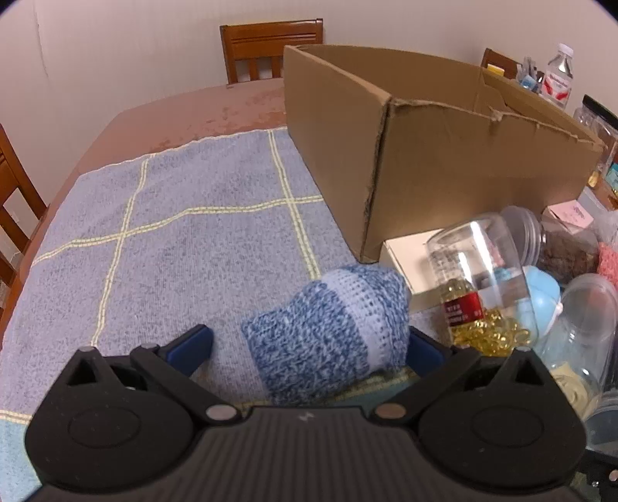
distance between the point at column 275, row 452 and the point at column 403, row 236 (cm):
15.2
the point at column 389, row 279 camera depth (cm):
12.7
true distance the point at column 171, row 160 to the point at column 350, row 159 (cm):
22.5
3D distance between the point at column 341, row 81 and the point at column 511, row 360 (cm):
15.7
the point at column 350, row 159 depth from viewpoint (cm):
15.6
depth reading for the point at column 171, row 160 (cm):
28.5
range to the point at column 341, row 81 (cm):
13.9
